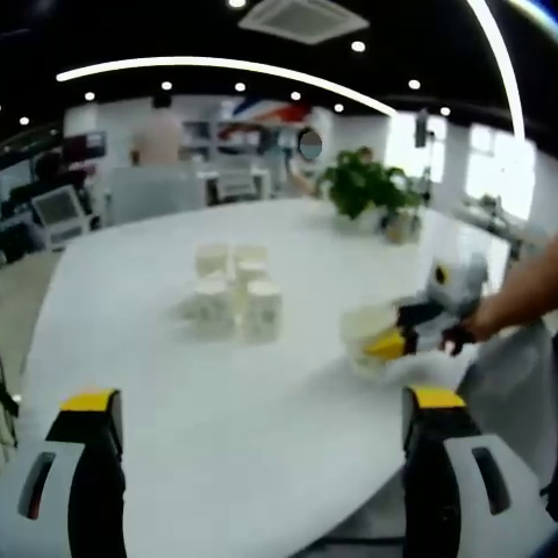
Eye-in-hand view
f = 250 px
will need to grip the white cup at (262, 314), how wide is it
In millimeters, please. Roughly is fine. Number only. 53
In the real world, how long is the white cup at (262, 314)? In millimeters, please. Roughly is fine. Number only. 94
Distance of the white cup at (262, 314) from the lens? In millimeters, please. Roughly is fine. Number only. 360
